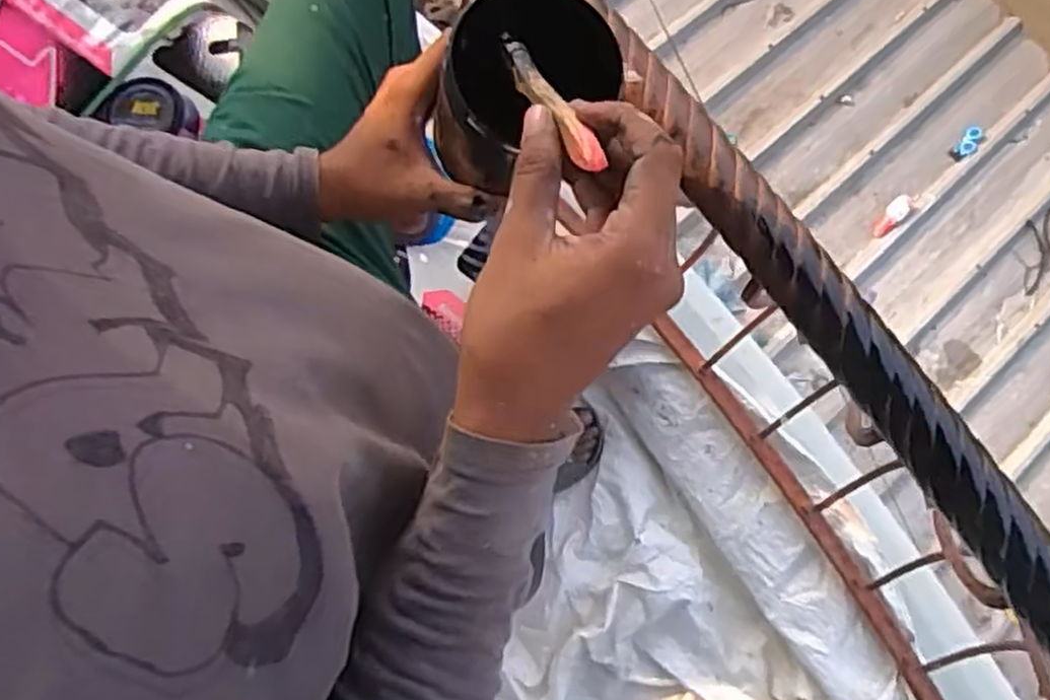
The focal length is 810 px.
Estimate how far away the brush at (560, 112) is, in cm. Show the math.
Edge pixels: (505, 40), (602, 173)
Actual size across the line of sight: about 7.2 cm
Apparent size = sqrt((602 - 505)^2 + (173 - 40)^2) = 165 px
Distance from the camera = focal length * actual size / apparent size = 810 * 7.2 / 165 = 35.3 cm
